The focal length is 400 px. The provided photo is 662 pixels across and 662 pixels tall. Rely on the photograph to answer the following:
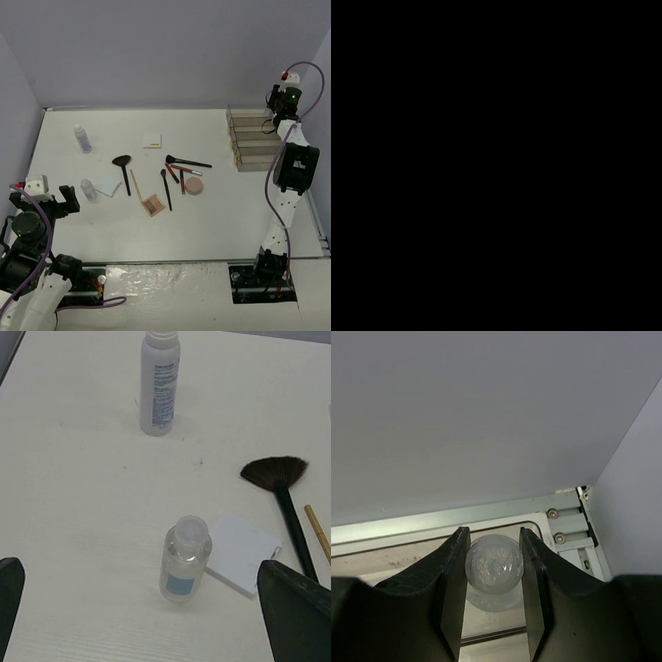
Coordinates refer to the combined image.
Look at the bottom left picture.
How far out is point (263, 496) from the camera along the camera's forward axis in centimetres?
48.0

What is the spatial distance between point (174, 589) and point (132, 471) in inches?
6.79

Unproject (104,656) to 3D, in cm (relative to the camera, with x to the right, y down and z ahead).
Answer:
(-5.7, 15.0, 36.4)

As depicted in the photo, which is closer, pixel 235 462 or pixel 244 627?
pixel 244 627

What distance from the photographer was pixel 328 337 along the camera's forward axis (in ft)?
2.296

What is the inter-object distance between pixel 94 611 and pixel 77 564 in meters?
0.055

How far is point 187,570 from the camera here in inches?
13.26

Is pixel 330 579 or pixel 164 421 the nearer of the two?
pixel 330 579

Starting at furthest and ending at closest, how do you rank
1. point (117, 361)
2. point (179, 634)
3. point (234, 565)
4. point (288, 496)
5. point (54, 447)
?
point (117, 361) → point (54, 447) → point (288, 496) → point (234, 565) → point (179, 634)

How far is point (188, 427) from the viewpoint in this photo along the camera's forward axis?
537 mm

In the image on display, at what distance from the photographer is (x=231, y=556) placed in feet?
1.386

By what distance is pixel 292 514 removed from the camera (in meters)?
0.456

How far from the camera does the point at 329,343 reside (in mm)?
707

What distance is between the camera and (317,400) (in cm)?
58.4

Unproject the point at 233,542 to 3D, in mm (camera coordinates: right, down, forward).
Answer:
(73, 50, 433)

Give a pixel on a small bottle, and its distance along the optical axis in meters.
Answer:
(185, 561), 0.329 meters

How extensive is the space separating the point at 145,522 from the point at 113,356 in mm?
296

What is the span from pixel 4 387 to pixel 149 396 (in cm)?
22.5
